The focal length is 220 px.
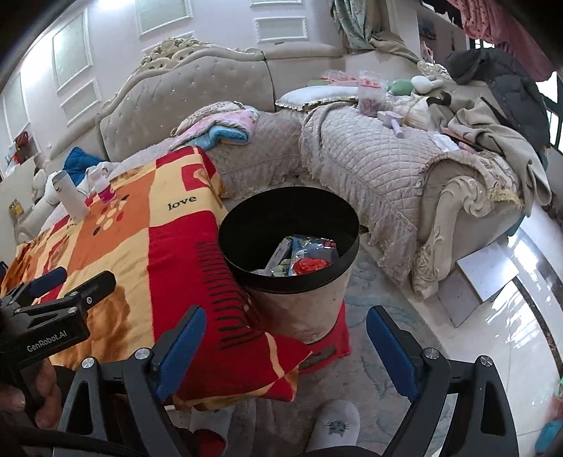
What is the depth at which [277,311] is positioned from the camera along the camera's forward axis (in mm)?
284

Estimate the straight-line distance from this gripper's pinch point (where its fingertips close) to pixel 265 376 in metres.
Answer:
0.092

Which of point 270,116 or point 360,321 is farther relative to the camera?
point 270,116

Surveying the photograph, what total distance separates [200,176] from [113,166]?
1344 mm

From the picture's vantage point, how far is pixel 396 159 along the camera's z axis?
607 mm

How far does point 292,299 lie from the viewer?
0.262 metres

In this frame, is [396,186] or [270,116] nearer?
[396,186]

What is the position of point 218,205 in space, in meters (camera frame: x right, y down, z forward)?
(-0.126, -0.087, 0.405)

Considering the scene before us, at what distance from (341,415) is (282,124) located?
1373 millimetres

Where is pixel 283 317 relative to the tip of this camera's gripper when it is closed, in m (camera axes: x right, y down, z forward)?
(0.000, 0.058, 0.166)

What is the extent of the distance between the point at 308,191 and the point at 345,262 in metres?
0.166

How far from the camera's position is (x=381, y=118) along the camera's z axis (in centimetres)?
84.6

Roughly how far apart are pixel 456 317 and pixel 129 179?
120.4 cm

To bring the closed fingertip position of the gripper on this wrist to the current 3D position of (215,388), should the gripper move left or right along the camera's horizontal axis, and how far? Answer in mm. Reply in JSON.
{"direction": "left", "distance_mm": 61}

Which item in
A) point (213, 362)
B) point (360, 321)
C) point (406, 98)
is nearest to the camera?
point (213, 362)

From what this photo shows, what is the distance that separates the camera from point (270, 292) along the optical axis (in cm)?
25.4

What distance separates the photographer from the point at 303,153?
46.59 inches

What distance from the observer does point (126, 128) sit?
1187mm

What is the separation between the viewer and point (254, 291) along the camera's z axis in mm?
261

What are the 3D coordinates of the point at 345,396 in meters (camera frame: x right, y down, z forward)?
(0.181, 0.426, 0.510)

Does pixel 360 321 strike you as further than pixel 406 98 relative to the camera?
No

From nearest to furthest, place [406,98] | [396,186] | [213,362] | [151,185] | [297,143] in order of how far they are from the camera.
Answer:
1. [213,362]
2. [151,185]
3. [396,186]
4. [406,98]
5. [297,143]

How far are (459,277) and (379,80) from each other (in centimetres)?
102.2

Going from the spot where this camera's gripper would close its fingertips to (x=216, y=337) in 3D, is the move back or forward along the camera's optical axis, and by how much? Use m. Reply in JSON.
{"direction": "forward", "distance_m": 0.056}

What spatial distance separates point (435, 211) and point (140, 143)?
191.8 cm

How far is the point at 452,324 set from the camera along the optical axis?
1.891 feet

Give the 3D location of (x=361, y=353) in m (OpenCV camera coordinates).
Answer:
(0.245, 0.322, 0.590)
